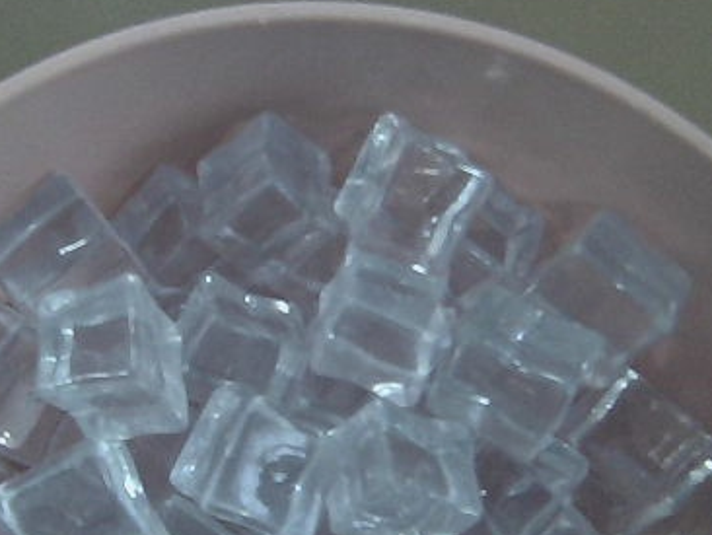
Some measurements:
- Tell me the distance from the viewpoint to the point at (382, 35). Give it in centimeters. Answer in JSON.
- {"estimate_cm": 16.0}
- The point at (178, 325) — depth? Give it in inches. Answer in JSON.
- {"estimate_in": 6.8}
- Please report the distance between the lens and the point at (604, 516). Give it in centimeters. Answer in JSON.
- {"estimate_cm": 17.4}
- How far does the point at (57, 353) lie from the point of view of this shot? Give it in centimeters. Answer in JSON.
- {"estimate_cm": 16.1}
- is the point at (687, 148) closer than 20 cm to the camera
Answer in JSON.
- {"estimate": true}
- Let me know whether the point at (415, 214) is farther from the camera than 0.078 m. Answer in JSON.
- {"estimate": true}
